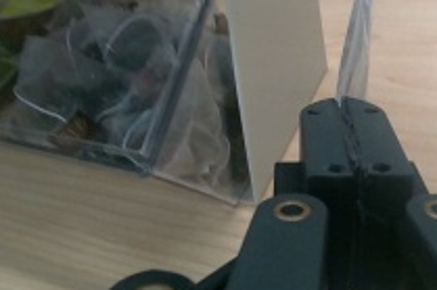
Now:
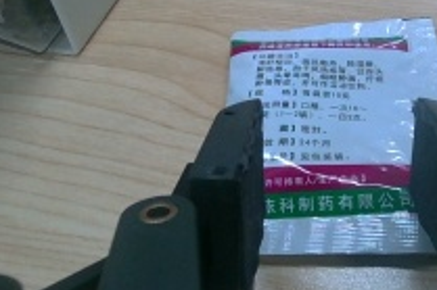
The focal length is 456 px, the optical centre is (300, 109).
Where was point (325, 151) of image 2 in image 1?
out of view
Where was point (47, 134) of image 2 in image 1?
hidden
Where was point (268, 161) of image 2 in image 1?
out of view
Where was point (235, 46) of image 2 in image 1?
hidden
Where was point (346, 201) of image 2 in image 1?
out of view
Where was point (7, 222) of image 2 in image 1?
out of view
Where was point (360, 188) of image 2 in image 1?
out of view
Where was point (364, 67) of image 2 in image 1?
out of view
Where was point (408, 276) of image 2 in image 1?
out of view
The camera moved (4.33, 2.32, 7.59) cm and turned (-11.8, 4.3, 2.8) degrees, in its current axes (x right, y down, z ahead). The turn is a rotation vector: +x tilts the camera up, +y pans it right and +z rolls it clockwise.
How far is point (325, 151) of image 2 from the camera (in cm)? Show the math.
In image 1: out of view, so can't triangulate
Depth ~ 12.8 cm
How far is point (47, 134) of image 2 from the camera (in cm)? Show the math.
In image 1: hidden, so can't triangulate
Depth ~ 15.4 cm
